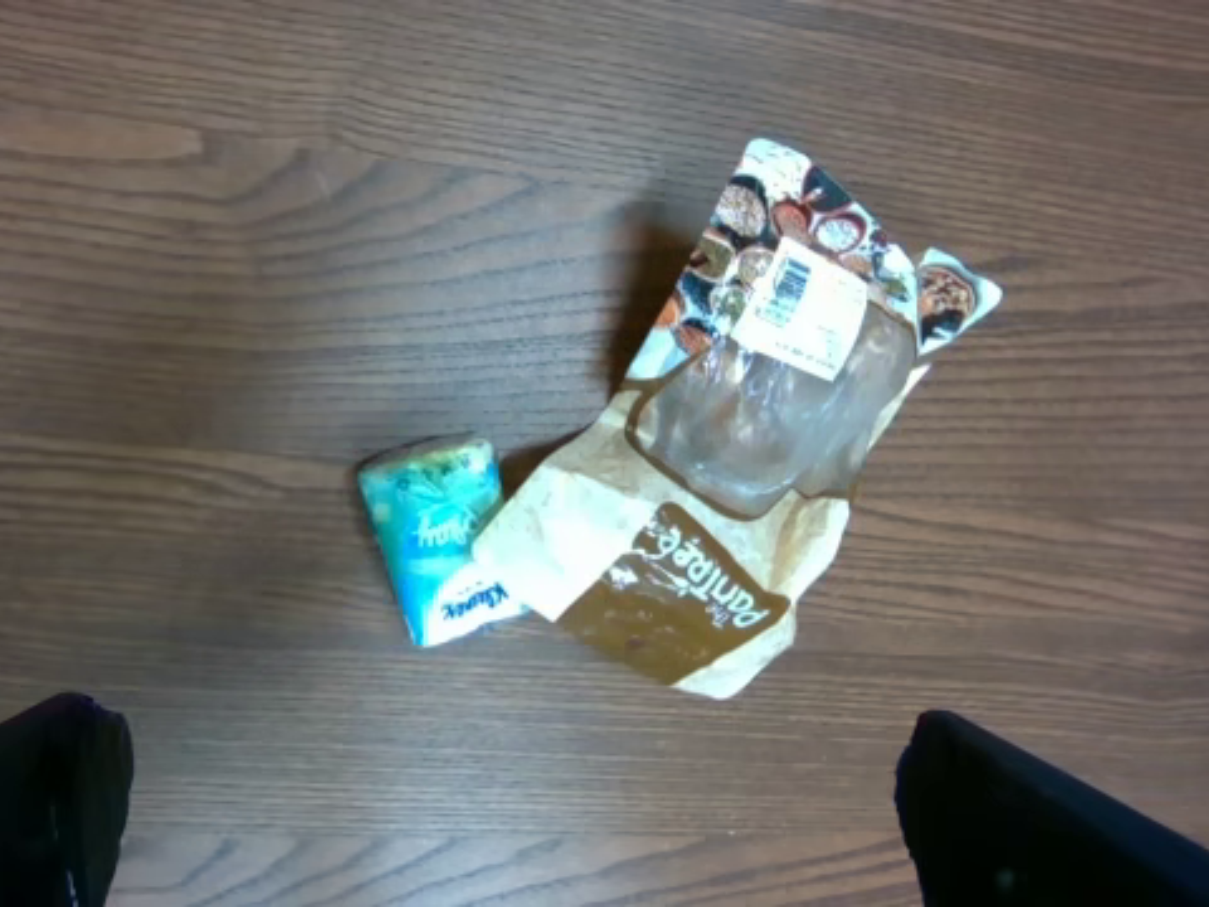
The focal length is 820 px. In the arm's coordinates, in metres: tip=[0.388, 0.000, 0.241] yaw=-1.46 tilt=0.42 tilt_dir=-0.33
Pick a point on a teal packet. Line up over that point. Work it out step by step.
Teal packet: at (429, 482)
Spot straight below the gripper: (396, 503)
Error right in the picture ≈ 0.012 m
Error up in the picture ≈ 0.009 m
Picture right, in the arm's axes = (cos(yaw), sin(yaw)) = (cos(-1.46), sin(-1.46)) = (0.111, -0.994)
Picture up, in the arm's axes = (-sin(yaw), cos(yaw)) = (0.994, 0.111)
Move = error right × picture right + error up × picture up = 0.012 × (0.111, -0.994) + 0.009 × (0.994, 0.111) = (0.010, -0.011) m
Target = tip + move = (0.388, 0.000) + (0.010, -0.011) = (0.398, -0.011) m
Distance to move = √(0.010² + (-0.011)²) = 0.015 m
Lined up to begin with (within 0.02 m)? 0.015 < 0.02, so yes
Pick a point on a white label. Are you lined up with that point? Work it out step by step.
White label: at (797, 326)
Spot straight below the gripper: (396, 503)
Error right in the picture ≈ 0.141 m
Error up in the picture ≈ 0.067 m
Picture right, in the arm's axes = (cos(yaw), sin(yaw)) = (cos(-1.46), sin(-1.46)) = (0.111, -0.994)
Picture up, in the arm's axes = (-sin(yaw), cos(yaw)) = (0.994, 0.111)
Move = error right × picture right + error up × picture up = 0.141 × (0.111, -0.994) + 0.067 × (0.994, 0.111) = (0.082, -0.133) m
Target = tip + move = (0.388, 0.000) + (0.082, -0.133) = (0.470, -0.133) m
Distance to move = √(0.082² + (-0.133)²) = 0.156 m
Lined up (within 0.02 m)? 0.156 ≥ 0.02, so no
